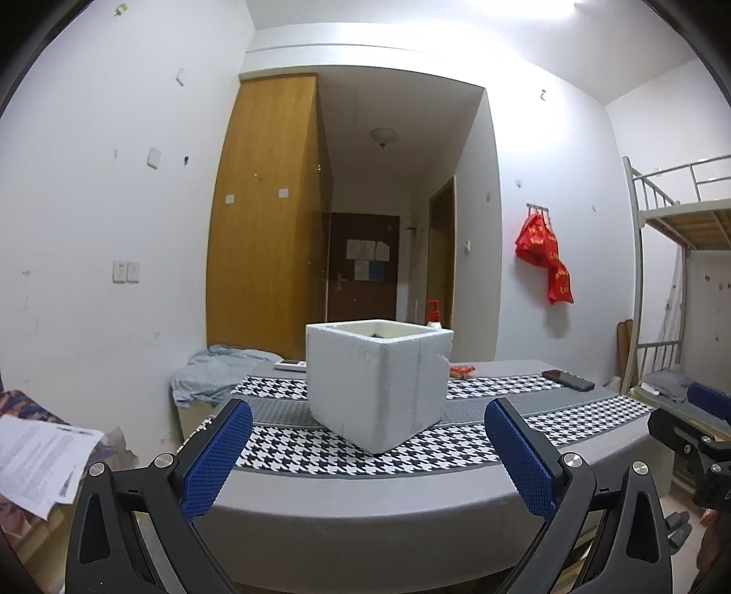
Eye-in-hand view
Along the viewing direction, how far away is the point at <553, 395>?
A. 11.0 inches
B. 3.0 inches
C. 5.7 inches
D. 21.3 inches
D.
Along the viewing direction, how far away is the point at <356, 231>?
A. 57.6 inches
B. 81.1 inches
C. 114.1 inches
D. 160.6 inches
D.
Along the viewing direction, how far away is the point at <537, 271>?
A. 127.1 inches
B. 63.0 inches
B.
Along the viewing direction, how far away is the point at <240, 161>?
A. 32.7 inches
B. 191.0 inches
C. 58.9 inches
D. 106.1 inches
C.
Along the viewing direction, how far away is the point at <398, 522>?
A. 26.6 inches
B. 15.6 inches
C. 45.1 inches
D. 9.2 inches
D.
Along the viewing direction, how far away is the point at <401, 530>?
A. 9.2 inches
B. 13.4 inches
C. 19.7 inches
A.
